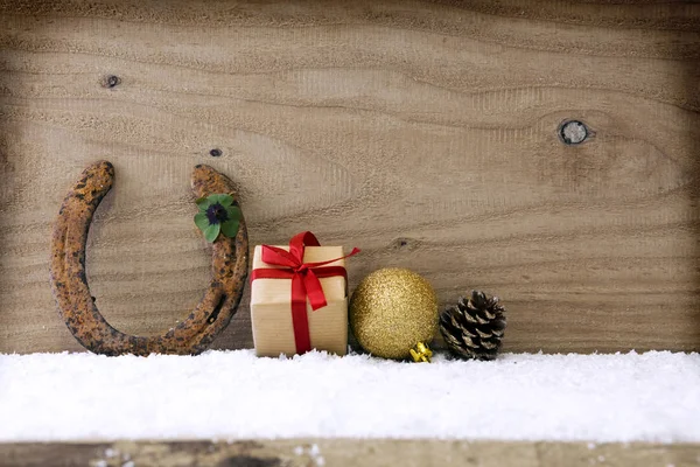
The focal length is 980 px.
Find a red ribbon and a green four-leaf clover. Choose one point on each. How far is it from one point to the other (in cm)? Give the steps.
Red ribbon: pixel (300, 280), depth: about 62.8 cm
Green four-leaf clover: pixel (217, 216), depth: about 66.8 cm
Offset in the image plane: about 7.2 cm
Depth offset = 66.8 - 62.8 = 4.0 cm
Straight-line distance = sqrt(offset in the image plane^2 + depth offset^2) = sqrt(7.2^2 + 4.0^2) = 8.2 cm
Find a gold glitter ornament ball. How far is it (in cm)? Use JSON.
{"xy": [393, 312], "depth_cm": 63.1}
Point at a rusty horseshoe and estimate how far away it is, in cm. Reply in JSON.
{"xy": [81, 292], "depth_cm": 66.1}
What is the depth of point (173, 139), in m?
0.70
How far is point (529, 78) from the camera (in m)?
0.70
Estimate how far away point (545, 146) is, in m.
0.70
